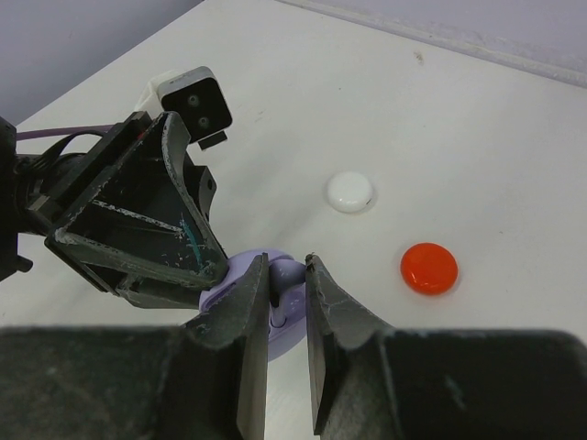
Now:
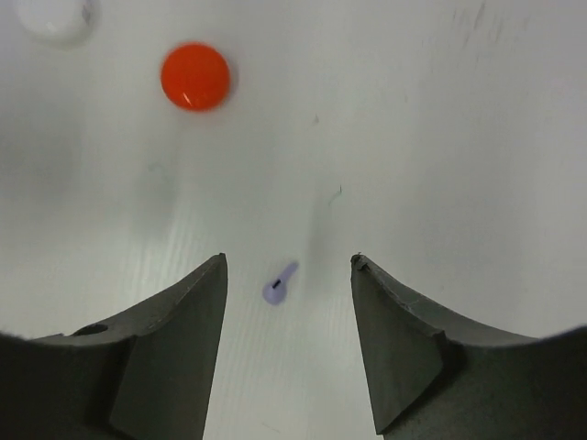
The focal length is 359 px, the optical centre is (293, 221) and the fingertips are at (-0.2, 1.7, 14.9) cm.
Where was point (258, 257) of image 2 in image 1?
out of view
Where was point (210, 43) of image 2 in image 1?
[447, 251]
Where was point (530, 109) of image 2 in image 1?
out of view
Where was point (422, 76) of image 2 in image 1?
out of view
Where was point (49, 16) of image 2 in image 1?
[348, 194]
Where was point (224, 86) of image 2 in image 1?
[451, 285]
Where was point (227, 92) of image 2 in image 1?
[450, 290]
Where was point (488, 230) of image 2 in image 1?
out of view
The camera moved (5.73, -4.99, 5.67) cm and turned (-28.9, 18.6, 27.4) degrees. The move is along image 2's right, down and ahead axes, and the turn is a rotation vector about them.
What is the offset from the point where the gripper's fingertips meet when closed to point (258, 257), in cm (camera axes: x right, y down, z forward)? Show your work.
In image 1: out of view, so can't triangulate
Depth ≈ 26.5 cm
Right of the camera = (x - centre x) · depth / focal length = (258 - 293) · 26.5 / 359 = -2.6 cm
Down from the camera = (y - centre y) · depth / focal length = (257 - 221) · 26.5 / 359 = 2.7 cm
Offset = (right, down, depth) - fingertips = (-2.6, 2.7, 26.5) - (-0.2, 1.7, 14.9) = (-2.4, 1.0, 11.6) cm
Is that point where the fingertips would close? no
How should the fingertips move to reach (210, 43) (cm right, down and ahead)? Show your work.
In image 1: (447, 251)
Lens distortion: small
Without the rotation = (447, 251) rotated by (28.9, -18.6, -27.4) degrees = (286, 18)
Shift in x = 286 - 210 = 76 px
Pixels from centre = 286 - 293 = -7 px
Depth = (focal length · move right - pixels from centre · move ahead) / shift = (359 · 5.73 - (-7) · 5.67) / 76 = (2057.07 - (-39.69)) / 76 = 2096.76 / 76 = 27.6 cm
Right of the camera = (x - centre x) · depth / focal length = (210 - 293) · 27.6 / 359 = -6.4 cm
Down from the camera = (y - centre y) · depth / focal length = (43 - 221) · 27.6 / 359 = -13.7 cm
Offset = (right, down, depth) - fingertips = (-6.4, -13.7, 27.6) - (-0.2, 1.7, 14.9) = (-6.2, -15.4, 12.7) cm
Is that point where the fingertips would close? no
